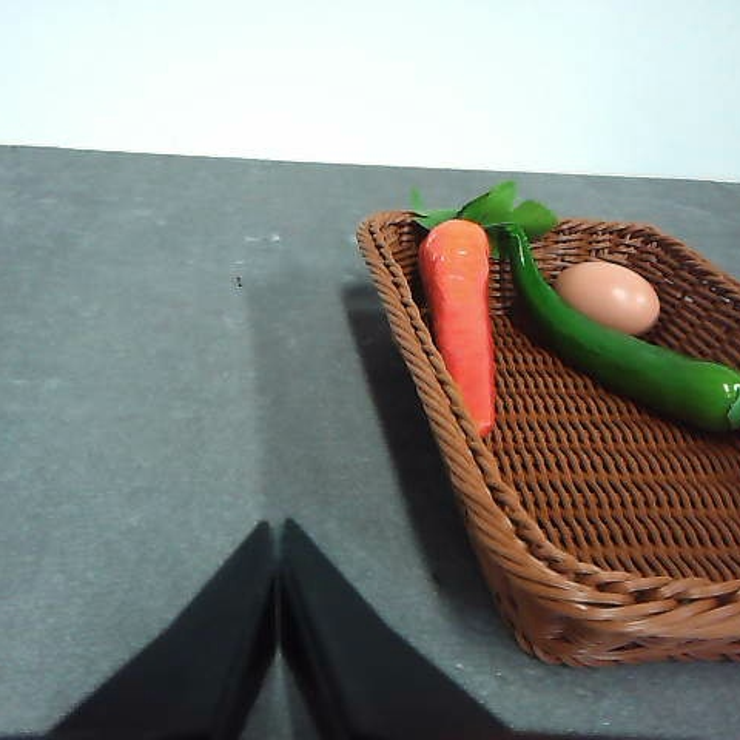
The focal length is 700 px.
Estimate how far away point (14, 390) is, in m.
0.36
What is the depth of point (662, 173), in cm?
77.5
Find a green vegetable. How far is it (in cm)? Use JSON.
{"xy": [615, 355], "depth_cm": 36.0}
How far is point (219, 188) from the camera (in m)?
0.65
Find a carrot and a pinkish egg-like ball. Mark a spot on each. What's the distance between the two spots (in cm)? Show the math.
Carrot: at (460, 315), depth ~ 35.2 cm
Pinkish egg-like ball: at (606, 296), depth ~ 39.5 cm
Gap across the image ~ 9.4 cm
Depth gap = 39.5 - 35.2 = 4.3 cm
Straight-line distance = sqrt(gap across the image**2 + depth gap**2) = sqrt(9.4**2 + 4.3**2) = 10.3 cm
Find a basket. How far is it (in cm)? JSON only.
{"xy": [574, 507], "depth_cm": 29.7}
